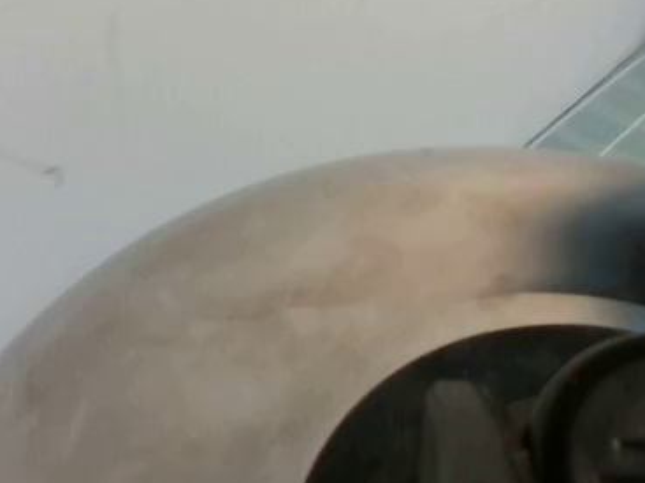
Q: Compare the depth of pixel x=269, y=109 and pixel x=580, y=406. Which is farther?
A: pixel x=269, y=109
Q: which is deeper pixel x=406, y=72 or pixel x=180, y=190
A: pixel x=406, y=72
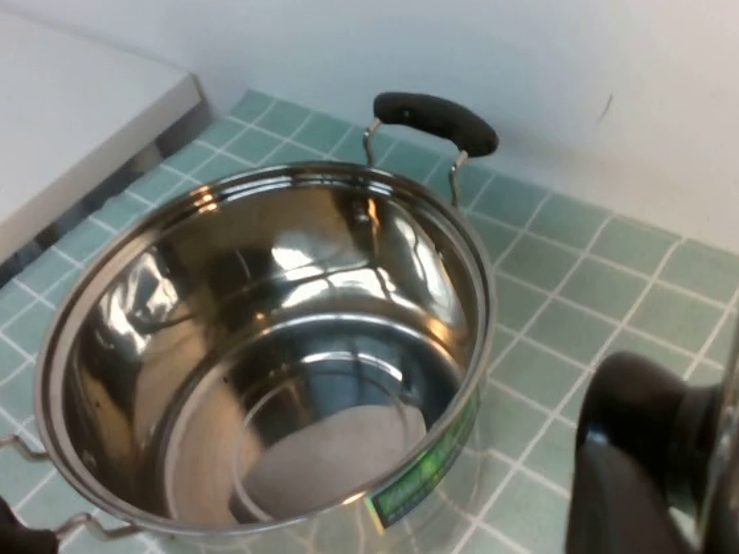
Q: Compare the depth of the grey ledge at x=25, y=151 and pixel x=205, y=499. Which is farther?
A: the grey ledge at x=25, y=151
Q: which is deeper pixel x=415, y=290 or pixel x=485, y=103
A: pixel x=485, y=103
